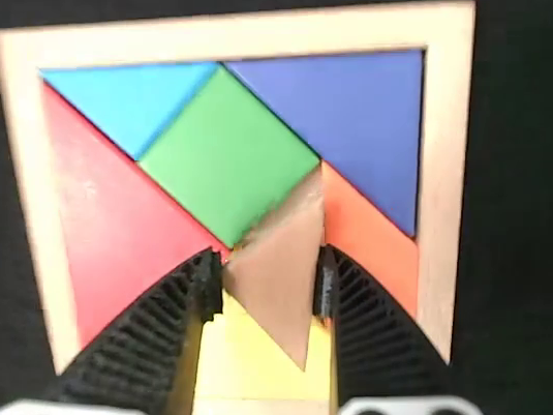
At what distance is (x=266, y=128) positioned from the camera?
0.414 ft

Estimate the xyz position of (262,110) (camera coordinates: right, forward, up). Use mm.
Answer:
(-4, 125, 26)

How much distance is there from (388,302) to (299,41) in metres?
0.068

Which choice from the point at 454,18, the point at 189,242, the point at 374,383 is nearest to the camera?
the point at 374,383

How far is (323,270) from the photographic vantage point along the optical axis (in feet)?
0.401

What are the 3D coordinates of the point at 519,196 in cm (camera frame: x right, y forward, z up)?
(6.7, 13.1, 0.3)

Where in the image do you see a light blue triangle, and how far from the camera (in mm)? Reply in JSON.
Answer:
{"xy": [125, 101], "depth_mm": 129}

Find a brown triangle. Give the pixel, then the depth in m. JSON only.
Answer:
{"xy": [280, 288], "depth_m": 0.124}

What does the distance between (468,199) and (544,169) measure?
2.1cm

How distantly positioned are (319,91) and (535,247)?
2.98 inches

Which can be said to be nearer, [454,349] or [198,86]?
[198,86]

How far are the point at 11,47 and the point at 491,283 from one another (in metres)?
0.152

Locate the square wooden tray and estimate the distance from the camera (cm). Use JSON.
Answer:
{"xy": [235, 23], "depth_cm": 12.1}

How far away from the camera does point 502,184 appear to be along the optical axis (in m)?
0.131

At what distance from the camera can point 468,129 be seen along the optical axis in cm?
12.8

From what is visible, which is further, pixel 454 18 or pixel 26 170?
pixel 26 170

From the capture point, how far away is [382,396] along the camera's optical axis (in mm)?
84

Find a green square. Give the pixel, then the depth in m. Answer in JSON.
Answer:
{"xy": [228, 152], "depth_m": 0.129}

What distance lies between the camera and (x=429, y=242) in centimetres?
13.2

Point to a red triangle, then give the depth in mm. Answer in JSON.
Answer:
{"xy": [115, 242], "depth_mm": 141}

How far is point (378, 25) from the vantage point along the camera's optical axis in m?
0.118

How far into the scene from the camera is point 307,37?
12.0 cm

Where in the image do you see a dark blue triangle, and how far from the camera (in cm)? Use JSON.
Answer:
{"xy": [358, 117], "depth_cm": 12.4}
